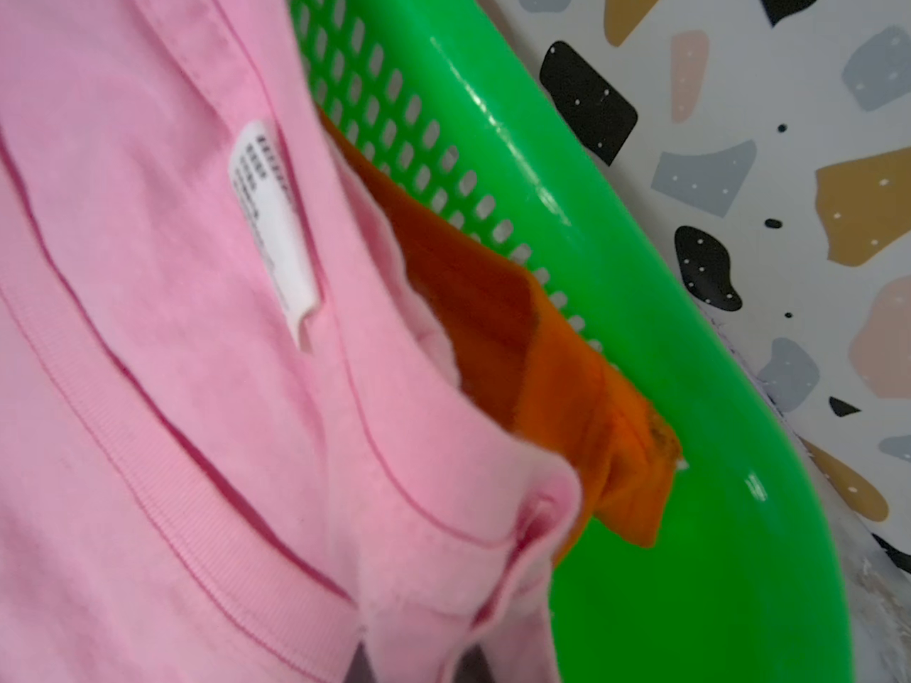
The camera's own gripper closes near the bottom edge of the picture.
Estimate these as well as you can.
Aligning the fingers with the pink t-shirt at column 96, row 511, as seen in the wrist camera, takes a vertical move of eighteen millimetres up.
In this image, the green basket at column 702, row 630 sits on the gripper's right.
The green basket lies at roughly one hundred twenty-seven millimetres from the camera.
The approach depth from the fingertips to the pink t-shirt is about twenty millimetres.
